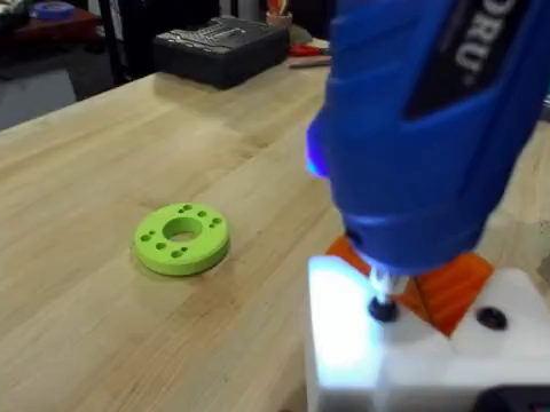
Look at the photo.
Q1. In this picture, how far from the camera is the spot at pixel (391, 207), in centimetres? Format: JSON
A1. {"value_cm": 12.5}

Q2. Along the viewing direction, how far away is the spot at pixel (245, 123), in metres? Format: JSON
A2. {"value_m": 0.641}

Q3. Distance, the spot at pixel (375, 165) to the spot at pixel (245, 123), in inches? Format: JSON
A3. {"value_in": 21.3}

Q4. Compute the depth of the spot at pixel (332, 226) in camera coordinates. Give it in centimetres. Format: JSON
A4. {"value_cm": 45.0}

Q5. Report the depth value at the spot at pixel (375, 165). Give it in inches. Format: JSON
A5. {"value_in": 4.7}

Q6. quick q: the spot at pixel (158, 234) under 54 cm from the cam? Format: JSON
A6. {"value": true}

